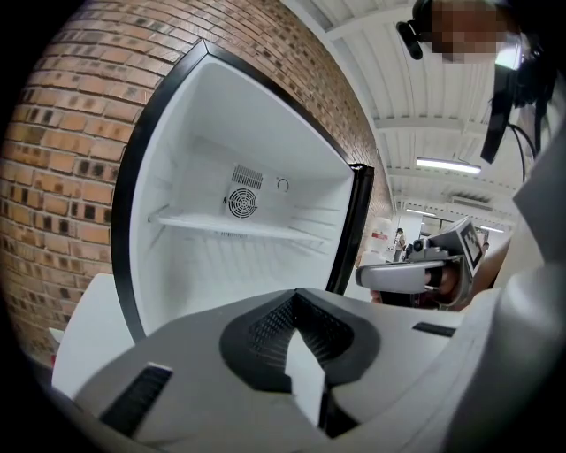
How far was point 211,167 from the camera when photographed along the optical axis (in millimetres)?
293

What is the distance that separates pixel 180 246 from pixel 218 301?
0.20m

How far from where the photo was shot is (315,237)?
1.180 ft

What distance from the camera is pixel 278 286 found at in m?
0.43

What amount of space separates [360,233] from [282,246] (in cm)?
24.3

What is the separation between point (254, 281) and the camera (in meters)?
0.42

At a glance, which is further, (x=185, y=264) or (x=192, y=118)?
(x=185, y=264)

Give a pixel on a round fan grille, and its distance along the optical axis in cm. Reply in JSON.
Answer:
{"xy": [243, 203], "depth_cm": 37.1}

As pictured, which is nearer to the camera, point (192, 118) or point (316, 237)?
point (192, 118)

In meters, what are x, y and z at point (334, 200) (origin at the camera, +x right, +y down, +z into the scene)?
(0.115, -0.067, 0.345)

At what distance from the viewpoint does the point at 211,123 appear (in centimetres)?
18.3

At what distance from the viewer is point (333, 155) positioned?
0.27 meters

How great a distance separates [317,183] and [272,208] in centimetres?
16.6

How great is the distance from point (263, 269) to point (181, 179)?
35.8cm

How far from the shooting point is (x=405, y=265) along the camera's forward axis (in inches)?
4.12

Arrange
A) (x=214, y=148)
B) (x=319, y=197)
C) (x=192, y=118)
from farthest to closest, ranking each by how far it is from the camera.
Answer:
1. (x=319, y=197)
2. (x=214, y=148)
3. (x=192, y=118)

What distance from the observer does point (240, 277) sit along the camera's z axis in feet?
1.29

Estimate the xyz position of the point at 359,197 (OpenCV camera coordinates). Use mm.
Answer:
(170, -70, 312)
